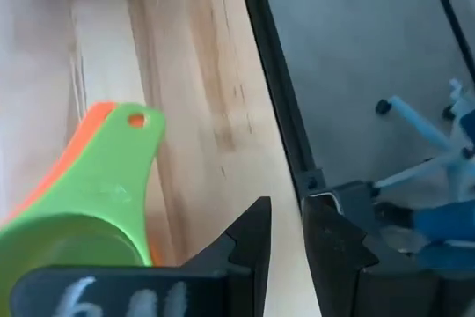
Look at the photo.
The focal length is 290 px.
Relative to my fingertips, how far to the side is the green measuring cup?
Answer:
Left 10 centimeters.
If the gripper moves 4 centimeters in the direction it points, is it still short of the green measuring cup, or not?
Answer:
Nope.
